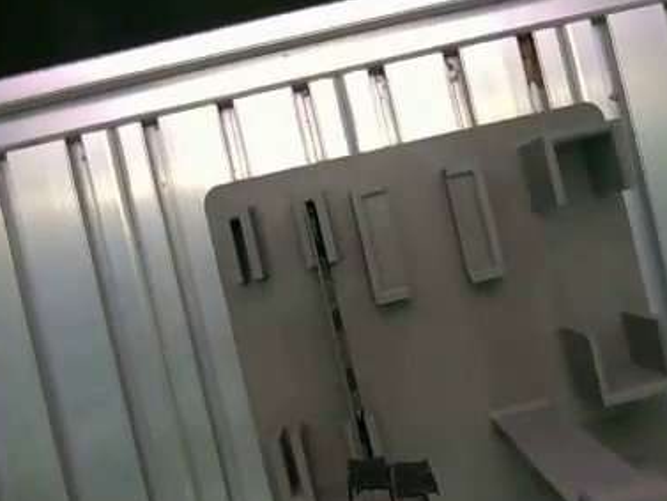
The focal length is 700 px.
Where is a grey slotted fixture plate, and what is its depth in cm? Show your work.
Position in the image: (510, 354)
Opposite edges: (255, 420), (659, 331)
Size in pixels = sqrt((659 - 255)^2 + (420 - 331)^2) = 414 px
Actual size: about 19.9 cm
Depth = focal length * actual size / size in pixels = 700 * 19.9 / 414 = 33.6 cm
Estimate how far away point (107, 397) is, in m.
0.36
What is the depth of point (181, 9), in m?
1.18
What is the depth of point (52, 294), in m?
0.36
